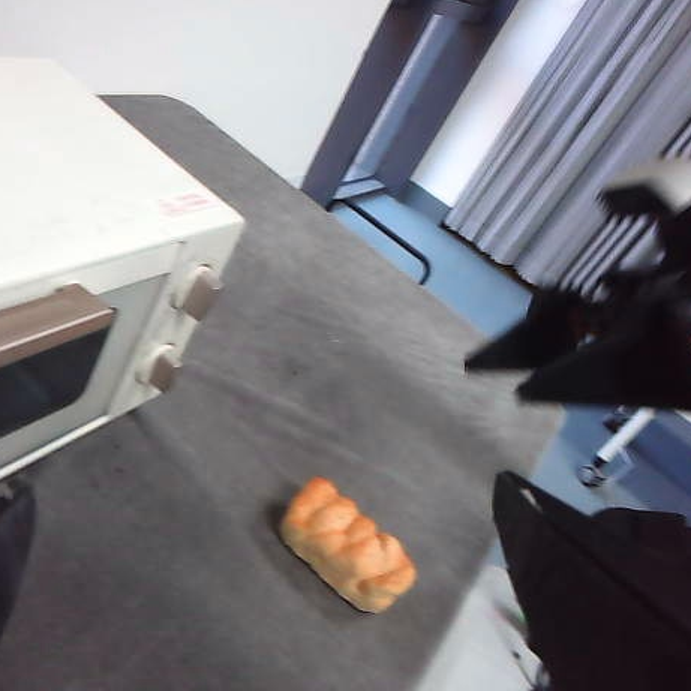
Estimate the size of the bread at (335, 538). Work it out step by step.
Physical size ~ 10.5 cm
Opposite edges: (291, 500), (401, 596)
Apparent size = sqrt((401 - 291)**2 + (596 - 500)**2) = 146 px
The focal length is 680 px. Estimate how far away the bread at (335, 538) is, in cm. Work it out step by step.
Depth = focal length * physical size / apparent size = 680 * 10.5 / 146 = 48.9 cm
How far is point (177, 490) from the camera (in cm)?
52.8
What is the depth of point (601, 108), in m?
3.14
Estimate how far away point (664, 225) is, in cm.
32.3
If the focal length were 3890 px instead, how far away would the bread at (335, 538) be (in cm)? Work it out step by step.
Depth = focal length * physical size / apparent size = 3890 * 10.5 / 146 = 279.8 cm
